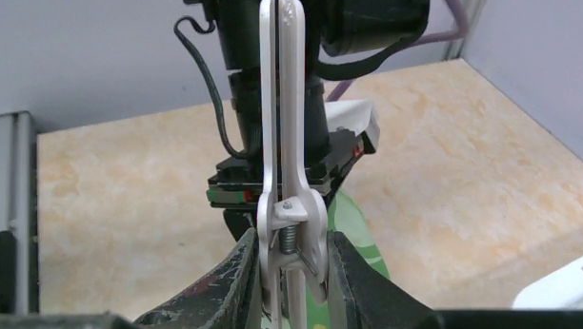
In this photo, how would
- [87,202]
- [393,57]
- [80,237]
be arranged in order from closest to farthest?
[80,237] → [87,202] → [393,57]

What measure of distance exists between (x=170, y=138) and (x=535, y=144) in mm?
532

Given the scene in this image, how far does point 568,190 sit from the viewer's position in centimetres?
53.6

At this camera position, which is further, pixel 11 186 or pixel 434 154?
pixel 434 154

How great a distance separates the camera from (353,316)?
7.9 cm

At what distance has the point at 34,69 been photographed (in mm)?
555

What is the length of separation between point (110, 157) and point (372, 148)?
1.150 feet

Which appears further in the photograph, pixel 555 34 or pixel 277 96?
pixel 555 34

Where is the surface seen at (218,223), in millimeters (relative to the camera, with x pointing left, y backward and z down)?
(82, -468, 68)

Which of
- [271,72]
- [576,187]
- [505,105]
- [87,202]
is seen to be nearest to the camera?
[271,72]

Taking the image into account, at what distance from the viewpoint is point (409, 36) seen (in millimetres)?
255

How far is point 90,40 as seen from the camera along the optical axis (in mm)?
556

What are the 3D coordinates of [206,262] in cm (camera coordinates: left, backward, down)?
(8.9, -43.1, 10.3)

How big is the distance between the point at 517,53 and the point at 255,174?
0.609 metres

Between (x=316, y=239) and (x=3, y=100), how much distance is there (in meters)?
0.593

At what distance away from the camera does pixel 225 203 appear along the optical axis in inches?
10.07

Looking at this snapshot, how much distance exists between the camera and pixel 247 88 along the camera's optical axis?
0.244 m

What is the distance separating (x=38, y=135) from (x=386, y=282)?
0.585m

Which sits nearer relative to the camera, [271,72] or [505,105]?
[271,72]

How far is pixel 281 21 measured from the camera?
0.404 ft

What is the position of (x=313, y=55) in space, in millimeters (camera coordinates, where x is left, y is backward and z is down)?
(-14, -247, -64)

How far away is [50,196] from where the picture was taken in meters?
0.484

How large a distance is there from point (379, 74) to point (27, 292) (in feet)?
1.900
